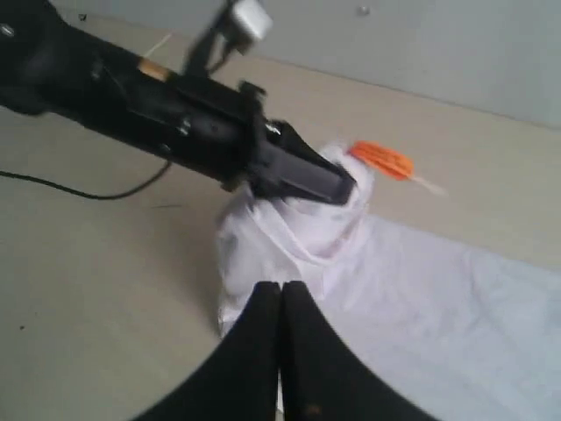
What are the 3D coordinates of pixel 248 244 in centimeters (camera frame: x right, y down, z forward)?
(-2.5, 4.2, 34.8)

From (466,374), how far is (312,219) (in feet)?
0.732

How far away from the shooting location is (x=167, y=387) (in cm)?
47.3

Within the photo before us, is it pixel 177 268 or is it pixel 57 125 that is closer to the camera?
pixel 177 268

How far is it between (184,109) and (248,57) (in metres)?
0.600

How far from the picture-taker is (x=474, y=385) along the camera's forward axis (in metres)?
0.399

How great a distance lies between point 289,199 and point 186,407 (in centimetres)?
25.3

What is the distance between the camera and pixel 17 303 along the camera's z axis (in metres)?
0.595

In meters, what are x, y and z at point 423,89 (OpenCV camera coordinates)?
(0.217, -0.155, 0.652)

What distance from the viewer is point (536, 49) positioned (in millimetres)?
505

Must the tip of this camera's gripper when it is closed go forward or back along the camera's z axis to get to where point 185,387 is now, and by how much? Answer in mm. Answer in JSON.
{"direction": "back", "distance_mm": 51}

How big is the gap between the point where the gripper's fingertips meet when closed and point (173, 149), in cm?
18.1

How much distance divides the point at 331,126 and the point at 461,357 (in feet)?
1.211

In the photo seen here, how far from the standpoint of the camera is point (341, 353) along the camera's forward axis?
0.081 m

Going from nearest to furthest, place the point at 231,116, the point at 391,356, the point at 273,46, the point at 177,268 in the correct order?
the point at 231,116
the point at 391,356
the point at 177,268
the point at 273,46

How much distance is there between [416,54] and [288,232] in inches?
15.86

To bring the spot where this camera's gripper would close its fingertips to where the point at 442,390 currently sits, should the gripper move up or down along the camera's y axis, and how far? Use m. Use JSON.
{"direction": "down", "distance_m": 0.151}

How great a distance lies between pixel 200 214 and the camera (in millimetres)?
610

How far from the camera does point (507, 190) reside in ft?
1.726

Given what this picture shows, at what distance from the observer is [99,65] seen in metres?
0.250

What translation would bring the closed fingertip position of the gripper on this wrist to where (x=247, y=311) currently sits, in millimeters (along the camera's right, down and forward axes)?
(-6, -5, -23)

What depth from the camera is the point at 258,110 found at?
0.913ft

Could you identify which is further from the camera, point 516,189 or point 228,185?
point 516,189

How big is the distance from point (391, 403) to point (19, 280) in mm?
682

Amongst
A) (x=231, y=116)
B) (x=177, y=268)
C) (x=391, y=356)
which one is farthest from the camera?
(x=177, y=268)

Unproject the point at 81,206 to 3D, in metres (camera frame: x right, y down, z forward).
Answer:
(-0.308, 0.023, 0.679)

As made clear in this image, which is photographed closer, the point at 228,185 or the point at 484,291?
the point at 228,185
